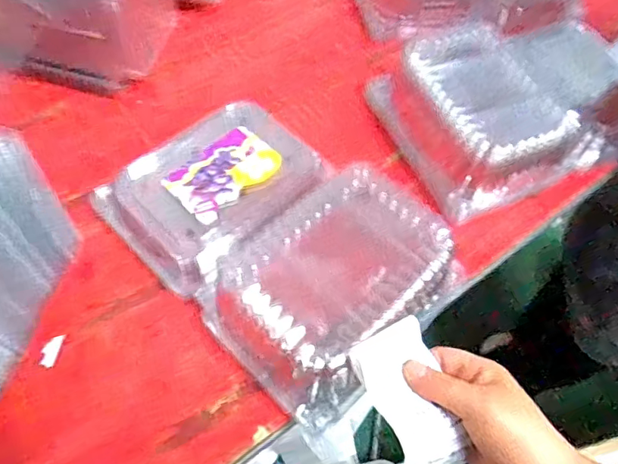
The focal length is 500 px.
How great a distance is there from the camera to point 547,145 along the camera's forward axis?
0.494 meters

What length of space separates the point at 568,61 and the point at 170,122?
465mm

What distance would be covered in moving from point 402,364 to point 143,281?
0.247 meters

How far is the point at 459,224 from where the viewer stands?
52.2cm

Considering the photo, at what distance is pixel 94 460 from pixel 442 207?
1.300 feet

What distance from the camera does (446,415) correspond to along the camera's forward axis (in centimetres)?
35.4

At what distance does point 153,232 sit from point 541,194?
405mm

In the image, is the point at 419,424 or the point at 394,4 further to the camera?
the point at 394,4

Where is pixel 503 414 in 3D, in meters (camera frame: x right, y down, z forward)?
(0.127, 0.119, 0.329)

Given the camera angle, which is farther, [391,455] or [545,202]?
[545,202]

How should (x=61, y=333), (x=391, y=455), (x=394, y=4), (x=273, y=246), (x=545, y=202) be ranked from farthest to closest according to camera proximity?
(x=394, y=4) → (x=545, y=202) → (x=61, y=333) → (x=273, y=246) → (x=391, y=455)

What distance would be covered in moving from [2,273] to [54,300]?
0.233 feet

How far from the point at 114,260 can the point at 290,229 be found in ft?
0.592

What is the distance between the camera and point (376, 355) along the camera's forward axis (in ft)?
1.172

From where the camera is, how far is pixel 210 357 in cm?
44.0

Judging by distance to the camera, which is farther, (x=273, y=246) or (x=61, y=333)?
(x=61, y=333)

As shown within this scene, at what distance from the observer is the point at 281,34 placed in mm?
677

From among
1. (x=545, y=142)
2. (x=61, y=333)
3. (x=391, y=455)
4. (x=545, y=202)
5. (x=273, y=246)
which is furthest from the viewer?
(x=545, y=202)

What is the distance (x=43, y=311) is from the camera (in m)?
0.446

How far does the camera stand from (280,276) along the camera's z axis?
1.289ft

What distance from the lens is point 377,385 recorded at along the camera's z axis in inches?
13.81

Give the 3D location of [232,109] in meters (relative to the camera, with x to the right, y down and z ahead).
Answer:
(-0.080, -0.128, 0.525)

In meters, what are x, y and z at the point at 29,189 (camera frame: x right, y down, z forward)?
(-0.221, -0.034, 0.397)
